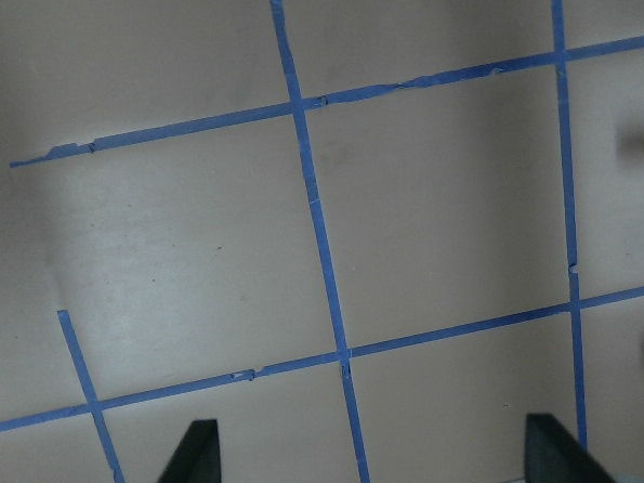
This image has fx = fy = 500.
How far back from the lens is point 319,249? 0.468 m
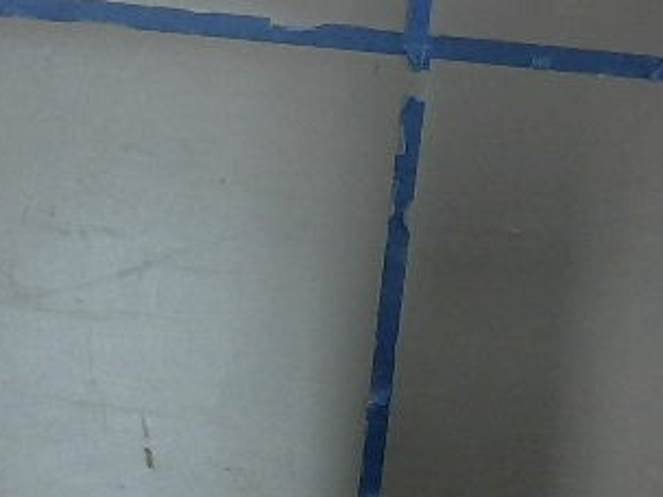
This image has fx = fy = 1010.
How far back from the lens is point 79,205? 0.441 m
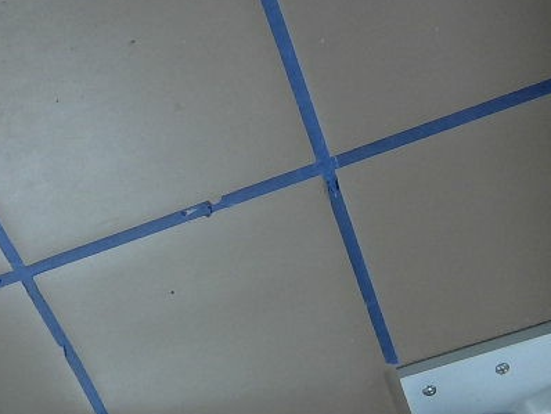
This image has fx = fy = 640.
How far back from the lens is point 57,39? 0.418 m
